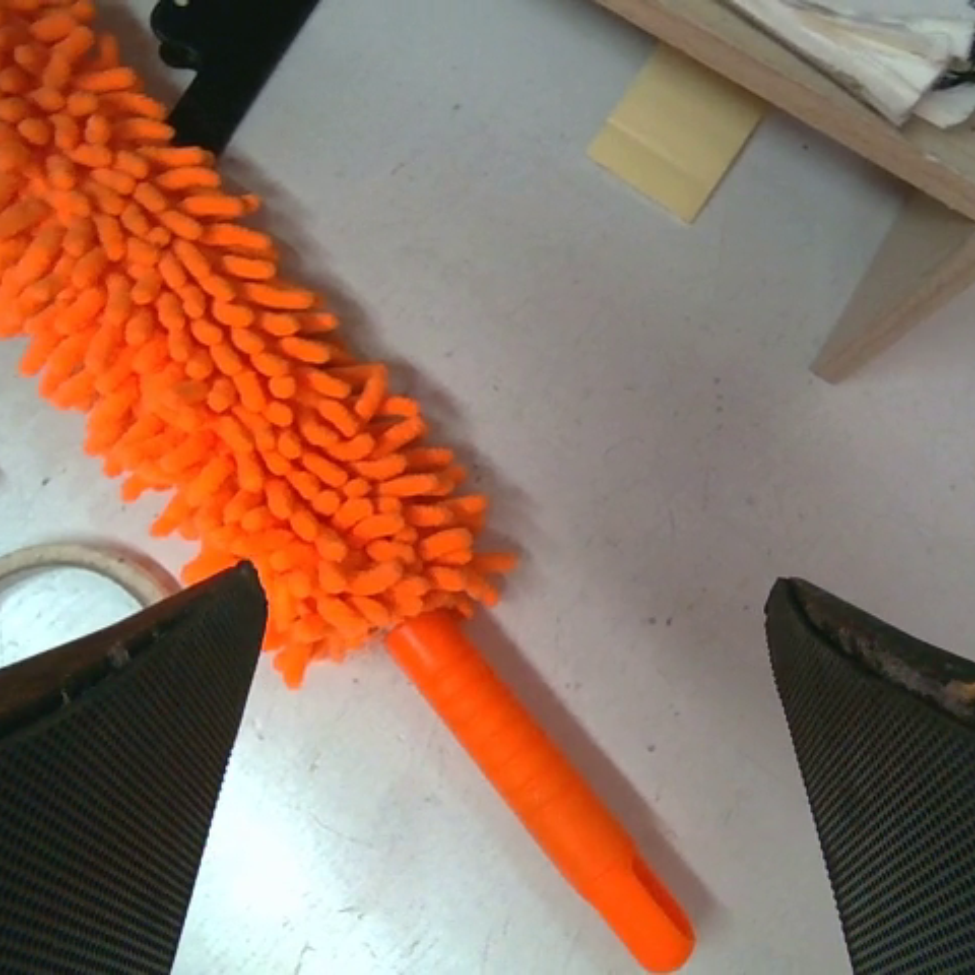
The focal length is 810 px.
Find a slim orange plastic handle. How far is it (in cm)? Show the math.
Pixel: (581, 837)
Endpoints: (517, 813), (571, 770)
Apparent size = sqrt((571 - 517)**2 + (813 - 770)**2) = 69 px
True size ~ 2.2 cm
Distance from the camera = focal length * true size / apparent size = 810 * 2.2 / 69 = 25.8 cm
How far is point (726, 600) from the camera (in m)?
0.294
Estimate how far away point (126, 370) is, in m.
0.266
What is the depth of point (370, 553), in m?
0.252
